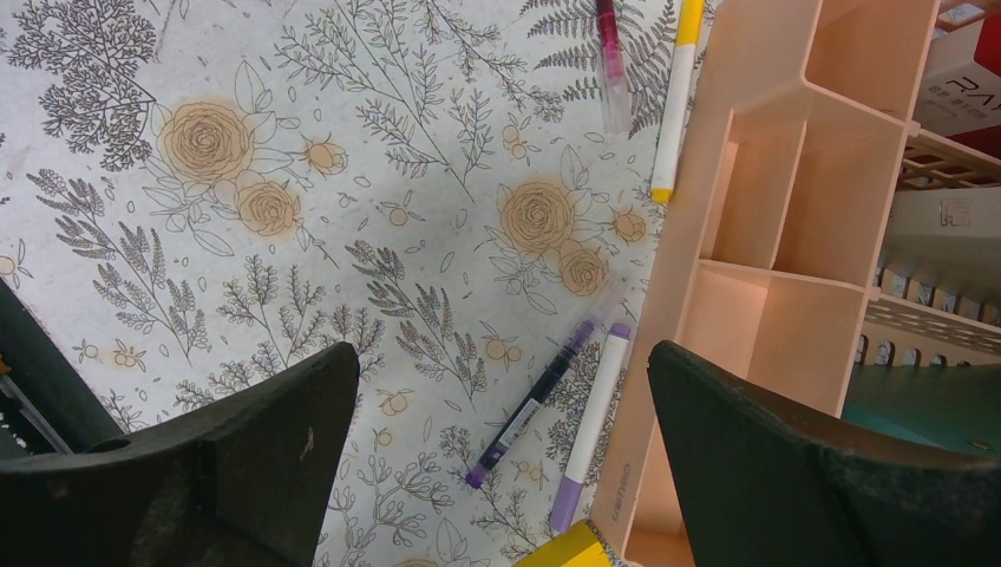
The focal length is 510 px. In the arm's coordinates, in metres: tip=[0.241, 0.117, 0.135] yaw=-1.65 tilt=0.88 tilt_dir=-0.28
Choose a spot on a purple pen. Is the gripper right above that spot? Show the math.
Purple pen: at (516, 425)
Going straight down, the gripper lands at: (450, 318)
Offset right in the image ~ 0.036 m
Offset up in the image ~ -0.059 m
Image right, in the arm's axes = (cos(yaw), sin(yaw)) = (cos(-1.65), sin(-1.65)) = (-0.079, -0.997)
Image up, in the arm's axes = (-sin(yaw), cos(yaw)) = (0.997, -0.079)
Move = offset right * image right + offset up * image up = 0.036 * (-0.079, -0.997) + (-0.059) * (0.997, -0.079) = (-0.062, -0.031) m
Goal = tip + move = (0.241, 0.117) + (-0.062, -0.031) = (0.179, 0.086) m
Length of the move = sqrt((-0.062)**2 + (-0.031)**2) = 0.069 m
Lined up (within 0.02 m)? 0.069 >= 0.02, so no
